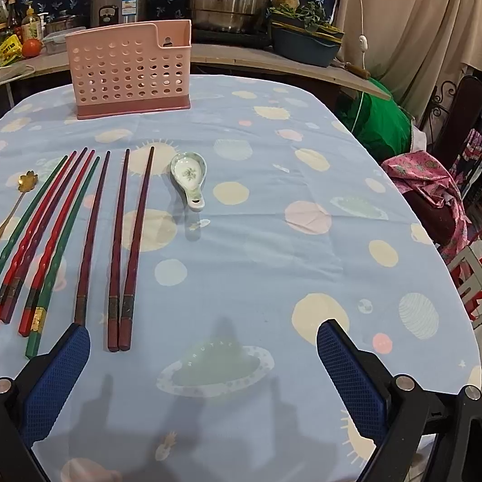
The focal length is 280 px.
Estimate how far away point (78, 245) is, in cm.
22.4
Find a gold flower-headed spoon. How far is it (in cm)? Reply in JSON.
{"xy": [10, 212], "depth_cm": 24.7}
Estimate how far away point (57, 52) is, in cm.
65.0
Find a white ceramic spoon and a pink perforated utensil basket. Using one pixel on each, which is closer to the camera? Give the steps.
White ceramic spoon: at (189, 176), depth ≈ 28.5 cm
Pink perforated utensil basket: at (130, 74), depth ≈ 34.2 cm
Comparison: 28.5 < 34.2
Closer to the camera: white ceramic spoon
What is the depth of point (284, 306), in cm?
19.8
